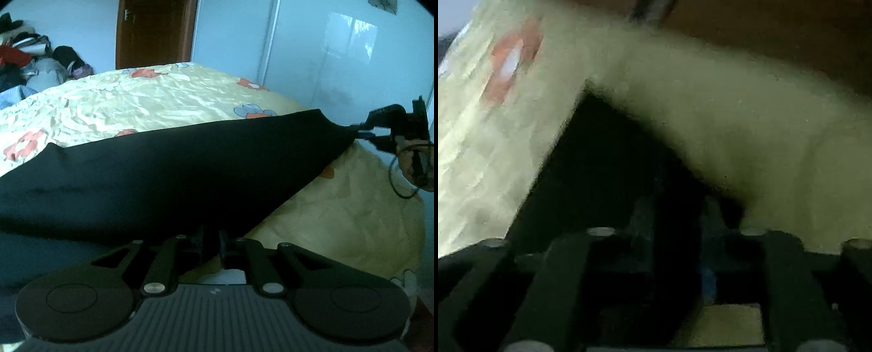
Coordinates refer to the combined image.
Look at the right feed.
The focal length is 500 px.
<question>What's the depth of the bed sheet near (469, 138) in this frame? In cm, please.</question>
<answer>35.7 cm</answer>
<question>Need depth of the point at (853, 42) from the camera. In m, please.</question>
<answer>0.766 m</answer>
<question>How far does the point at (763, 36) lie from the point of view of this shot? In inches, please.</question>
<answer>38.2 in</answer>
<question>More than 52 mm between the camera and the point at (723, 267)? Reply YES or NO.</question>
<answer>YES</answer>
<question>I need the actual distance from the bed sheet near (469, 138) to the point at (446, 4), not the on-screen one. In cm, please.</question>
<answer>226.4 cm</answer>
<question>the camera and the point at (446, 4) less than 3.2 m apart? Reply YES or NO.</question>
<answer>YES</answer>
